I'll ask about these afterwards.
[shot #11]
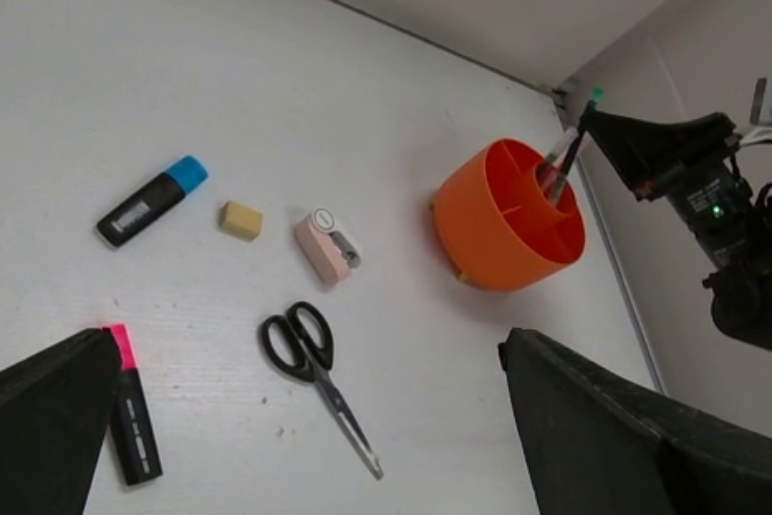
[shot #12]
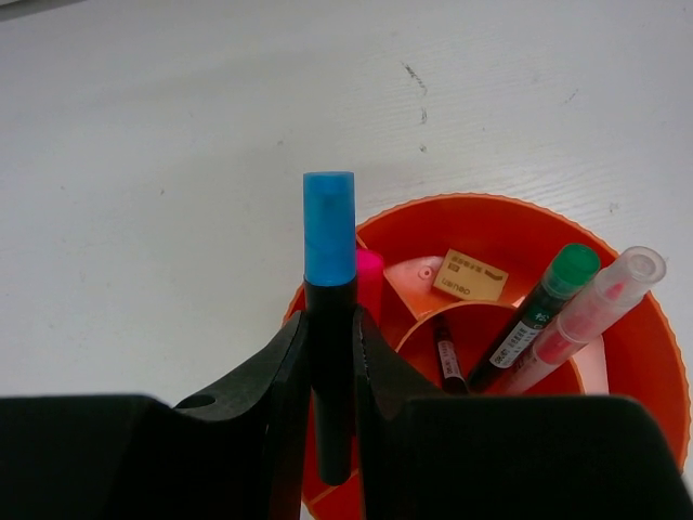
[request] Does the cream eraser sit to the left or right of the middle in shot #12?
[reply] Right.
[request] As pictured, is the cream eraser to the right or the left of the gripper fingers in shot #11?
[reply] Left.
